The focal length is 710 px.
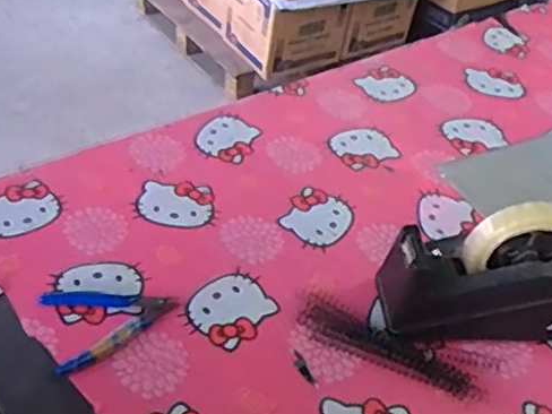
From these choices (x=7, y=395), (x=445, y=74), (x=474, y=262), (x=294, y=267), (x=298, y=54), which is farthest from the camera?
(x=298, y=54)

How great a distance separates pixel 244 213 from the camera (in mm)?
782

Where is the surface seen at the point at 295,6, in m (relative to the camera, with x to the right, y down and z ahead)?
(0.065, -0.657, 2.288)

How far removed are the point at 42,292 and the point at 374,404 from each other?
0.325 metres

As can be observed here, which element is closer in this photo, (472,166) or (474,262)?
(474,262)

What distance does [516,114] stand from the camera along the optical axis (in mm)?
988

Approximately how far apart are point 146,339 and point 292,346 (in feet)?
0.440

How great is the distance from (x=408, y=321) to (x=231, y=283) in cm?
17.5

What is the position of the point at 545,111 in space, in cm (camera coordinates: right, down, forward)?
(38.1, -13.5, 100.4)

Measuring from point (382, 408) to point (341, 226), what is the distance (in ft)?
0.731

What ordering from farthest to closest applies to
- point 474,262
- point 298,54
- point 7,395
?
point 298,54, point 474,262, point 7,395

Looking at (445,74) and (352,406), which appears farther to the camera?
(445,74)

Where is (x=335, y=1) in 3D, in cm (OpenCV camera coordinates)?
(20.1, -69.4, 236.6)

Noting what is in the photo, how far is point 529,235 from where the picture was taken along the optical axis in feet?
2.093

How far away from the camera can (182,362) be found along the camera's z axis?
25.08 inches

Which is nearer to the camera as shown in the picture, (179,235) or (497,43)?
(179,235)

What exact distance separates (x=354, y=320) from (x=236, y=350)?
0.384 ft

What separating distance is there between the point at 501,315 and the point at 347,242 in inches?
7.05

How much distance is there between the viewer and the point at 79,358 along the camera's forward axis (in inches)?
24.28

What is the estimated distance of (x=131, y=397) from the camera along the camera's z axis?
60.4cm

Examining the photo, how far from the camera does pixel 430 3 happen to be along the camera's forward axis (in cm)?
269.8

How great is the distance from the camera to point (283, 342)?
0.660 m

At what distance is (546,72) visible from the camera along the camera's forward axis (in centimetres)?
108.3
